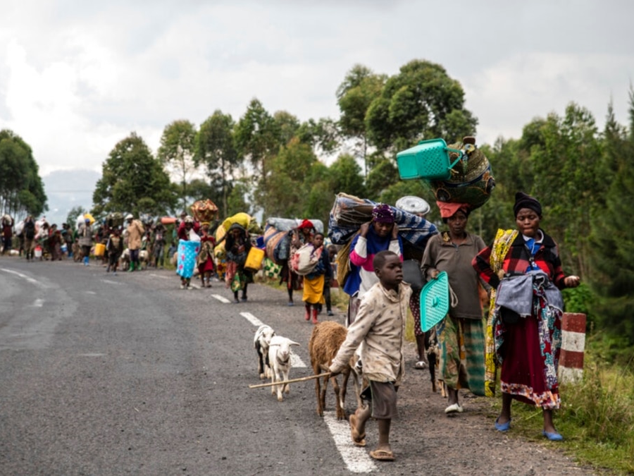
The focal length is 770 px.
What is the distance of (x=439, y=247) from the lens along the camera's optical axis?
7478 millimetres

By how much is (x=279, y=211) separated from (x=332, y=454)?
40583 mm

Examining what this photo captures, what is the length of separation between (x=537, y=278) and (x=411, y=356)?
4.51 meters

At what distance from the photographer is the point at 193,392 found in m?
8.06

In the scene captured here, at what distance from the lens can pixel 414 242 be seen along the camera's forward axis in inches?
317

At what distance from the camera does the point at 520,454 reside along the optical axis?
5.88 metres

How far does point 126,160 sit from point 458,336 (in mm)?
51766

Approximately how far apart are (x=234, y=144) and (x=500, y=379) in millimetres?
54568

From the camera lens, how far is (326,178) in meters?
45.3

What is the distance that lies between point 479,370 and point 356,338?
6.05 ft

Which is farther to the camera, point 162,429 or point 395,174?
point 395,174

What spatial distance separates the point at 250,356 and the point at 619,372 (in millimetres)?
5152

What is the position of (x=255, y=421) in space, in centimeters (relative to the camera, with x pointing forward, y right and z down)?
(686, -55, 164)

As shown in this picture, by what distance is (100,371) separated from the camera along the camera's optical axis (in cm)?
919

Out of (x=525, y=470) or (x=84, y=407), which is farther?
(x=84, y=407)

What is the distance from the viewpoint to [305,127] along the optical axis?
6087 cm

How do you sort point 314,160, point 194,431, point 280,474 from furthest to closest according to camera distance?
1. point 314,160
2. point 194,431
3. point 280,474

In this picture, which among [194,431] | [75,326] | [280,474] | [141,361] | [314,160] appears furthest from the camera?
[314,160]

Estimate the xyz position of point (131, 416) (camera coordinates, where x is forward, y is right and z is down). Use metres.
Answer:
(7.03, -1.70, 1.64)

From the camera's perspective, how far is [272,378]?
8183 mm

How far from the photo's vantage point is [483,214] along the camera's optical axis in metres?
37.5

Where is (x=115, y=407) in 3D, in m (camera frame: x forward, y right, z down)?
(7.35, -1.93, 1.63)

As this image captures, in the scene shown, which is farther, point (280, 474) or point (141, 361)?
point (141, 361)
